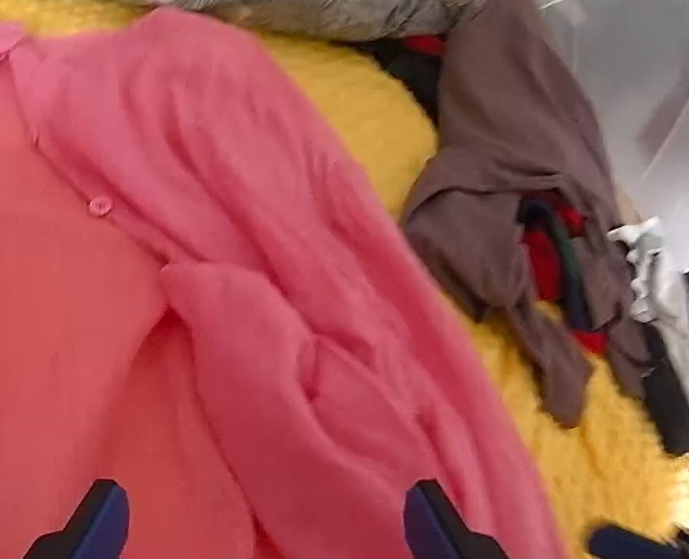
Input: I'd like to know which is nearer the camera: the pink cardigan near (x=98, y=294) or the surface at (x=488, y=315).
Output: the pink cardigan near (x=98, y=294)
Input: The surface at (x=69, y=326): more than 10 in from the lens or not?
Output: no
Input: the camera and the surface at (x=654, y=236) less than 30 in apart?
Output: yes
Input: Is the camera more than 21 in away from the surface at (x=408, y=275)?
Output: no
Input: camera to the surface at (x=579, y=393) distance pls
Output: 14.6 in
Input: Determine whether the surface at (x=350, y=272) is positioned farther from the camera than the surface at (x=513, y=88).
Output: no
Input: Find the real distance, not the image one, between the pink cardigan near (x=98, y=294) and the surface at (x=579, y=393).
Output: 14.6 in
